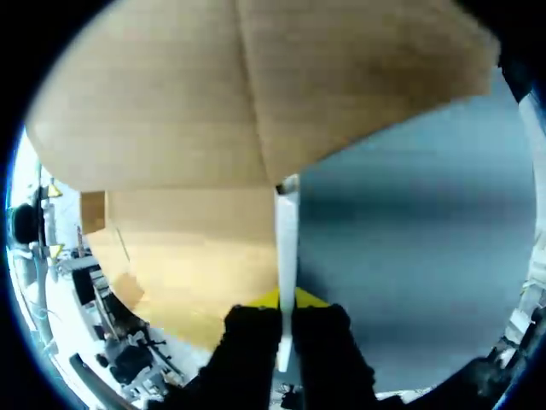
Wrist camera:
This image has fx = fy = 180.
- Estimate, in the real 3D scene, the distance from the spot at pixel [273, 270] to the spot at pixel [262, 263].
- 0.009 m
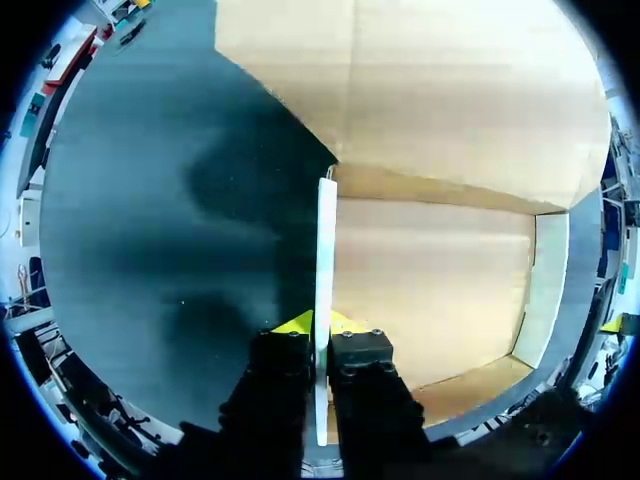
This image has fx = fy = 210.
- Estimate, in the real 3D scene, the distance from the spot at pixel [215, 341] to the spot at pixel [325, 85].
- 0.177 m
